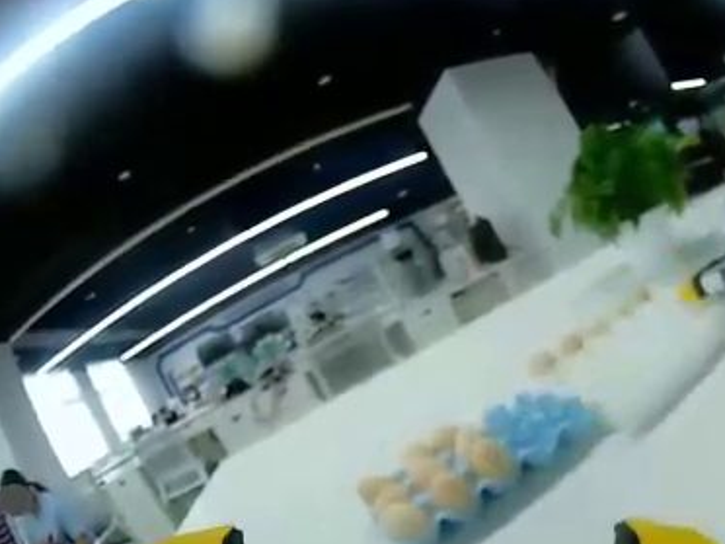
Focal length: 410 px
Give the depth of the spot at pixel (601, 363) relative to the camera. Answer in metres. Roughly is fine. 0.42 metres
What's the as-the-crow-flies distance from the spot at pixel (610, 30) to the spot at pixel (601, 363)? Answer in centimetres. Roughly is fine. 493 centimetres
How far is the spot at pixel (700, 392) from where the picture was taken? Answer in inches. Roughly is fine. 11 inches
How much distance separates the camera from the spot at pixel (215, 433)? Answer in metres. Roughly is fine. 2.77 metres
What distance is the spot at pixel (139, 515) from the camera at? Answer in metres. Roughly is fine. 2.45 metres
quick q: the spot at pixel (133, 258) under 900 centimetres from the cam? Yes
